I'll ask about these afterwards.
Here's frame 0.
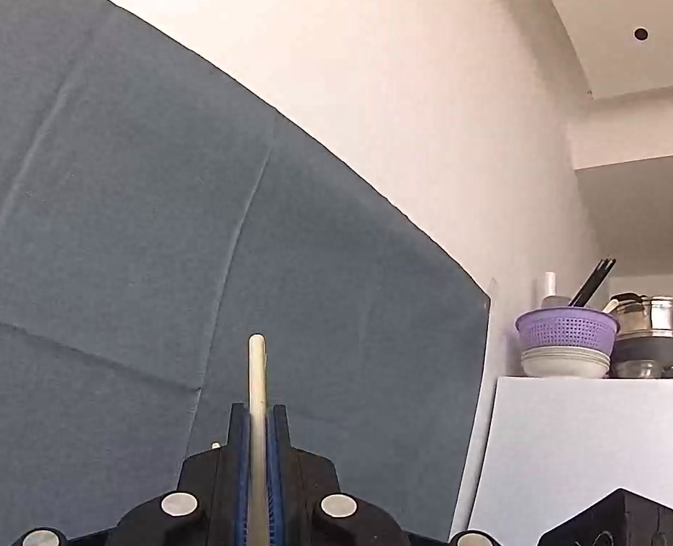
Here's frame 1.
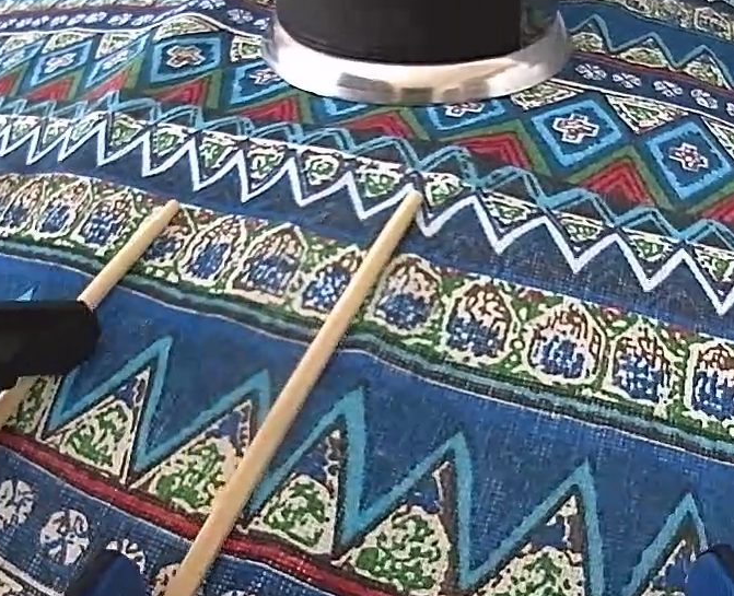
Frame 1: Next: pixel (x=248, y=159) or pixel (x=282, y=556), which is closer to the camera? pixel (x=282, y=556)
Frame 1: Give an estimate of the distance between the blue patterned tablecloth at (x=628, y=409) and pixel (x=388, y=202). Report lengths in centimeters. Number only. 8.3
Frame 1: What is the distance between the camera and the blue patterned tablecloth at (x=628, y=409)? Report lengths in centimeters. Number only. 13.0
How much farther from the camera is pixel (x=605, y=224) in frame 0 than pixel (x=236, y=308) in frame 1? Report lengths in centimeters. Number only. 208.1
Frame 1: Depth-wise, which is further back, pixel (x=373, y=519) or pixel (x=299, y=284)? pixel (x=299, y=284)
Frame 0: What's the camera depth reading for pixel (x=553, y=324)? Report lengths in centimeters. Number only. 79.2
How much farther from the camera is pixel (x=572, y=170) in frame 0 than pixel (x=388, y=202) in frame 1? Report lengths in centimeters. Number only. 167.1
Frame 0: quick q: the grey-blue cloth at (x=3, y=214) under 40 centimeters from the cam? Yes
